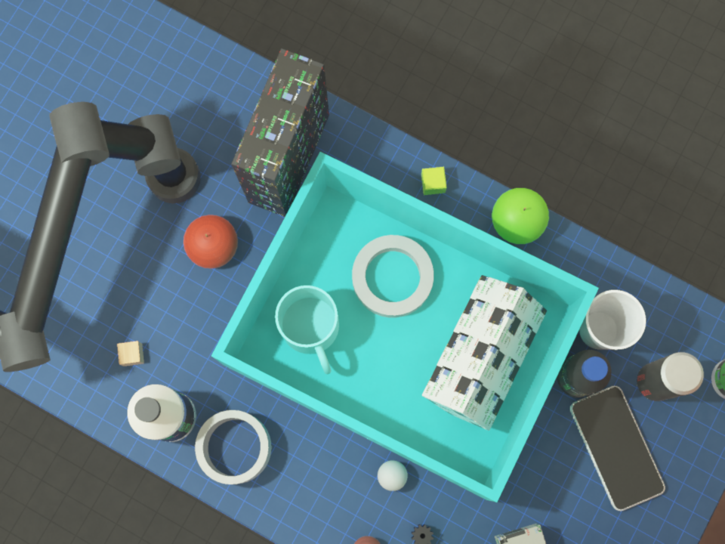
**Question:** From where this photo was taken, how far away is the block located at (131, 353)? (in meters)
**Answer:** 1.48

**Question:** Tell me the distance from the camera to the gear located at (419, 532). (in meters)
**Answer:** 1.44

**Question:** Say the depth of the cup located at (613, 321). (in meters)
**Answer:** 1.50

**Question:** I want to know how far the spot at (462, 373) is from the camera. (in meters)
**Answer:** 1.41

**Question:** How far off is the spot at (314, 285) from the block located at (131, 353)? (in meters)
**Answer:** 0.27

